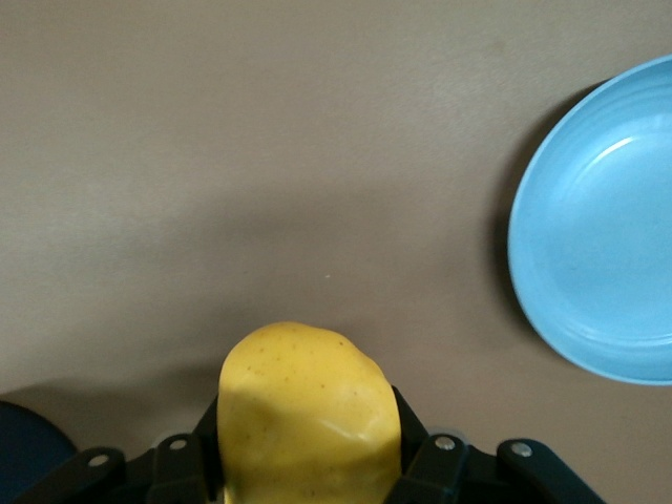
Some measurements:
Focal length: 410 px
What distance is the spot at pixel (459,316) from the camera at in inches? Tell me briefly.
Somewhere near 11.0 inches.
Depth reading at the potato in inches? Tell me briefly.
I'd say 4.5 inches.
